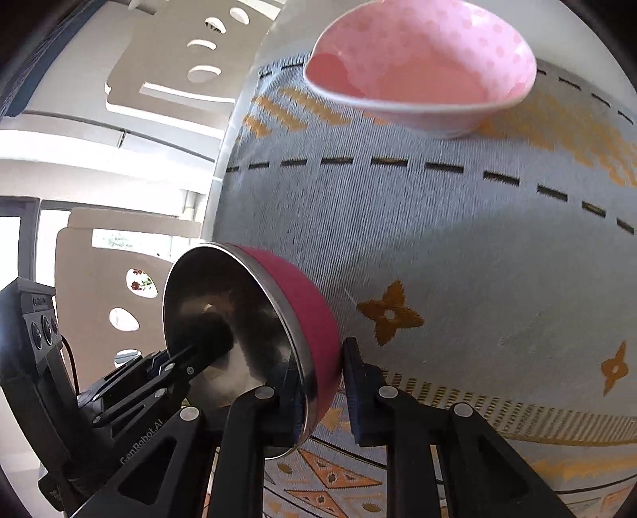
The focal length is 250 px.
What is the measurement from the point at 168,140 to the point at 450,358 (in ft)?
2.990

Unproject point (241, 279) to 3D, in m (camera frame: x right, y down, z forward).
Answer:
(-0.046, -0.001, 0.137)

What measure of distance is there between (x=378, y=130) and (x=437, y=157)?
0.161 feet

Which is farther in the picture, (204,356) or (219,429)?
(204,356)

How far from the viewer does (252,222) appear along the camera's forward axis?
20.8 cm

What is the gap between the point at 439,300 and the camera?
0.140 meters

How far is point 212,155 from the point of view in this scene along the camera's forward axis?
2.577ft

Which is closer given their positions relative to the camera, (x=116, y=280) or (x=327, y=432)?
(x=327, y=432)

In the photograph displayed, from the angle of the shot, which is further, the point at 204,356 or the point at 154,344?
the point at 154,344

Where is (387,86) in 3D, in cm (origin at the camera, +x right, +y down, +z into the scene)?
(5.2, -15.3, 14.2)

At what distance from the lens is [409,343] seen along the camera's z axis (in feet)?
0.489

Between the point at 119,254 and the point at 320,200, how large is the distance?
0.271 meters

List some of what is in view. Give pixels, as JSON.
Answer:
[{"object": "pink polka-dot bowl", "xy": [423, 64]}]

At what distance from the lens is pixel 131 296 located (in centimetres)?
26.7

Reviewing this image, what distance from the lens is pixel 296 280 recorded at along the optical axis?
0.103 m

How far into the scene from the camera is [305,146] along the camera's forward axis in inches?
7.15

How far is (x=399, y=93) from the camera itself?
14.1 centimetres

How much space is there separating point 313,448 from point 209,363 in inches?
5.05
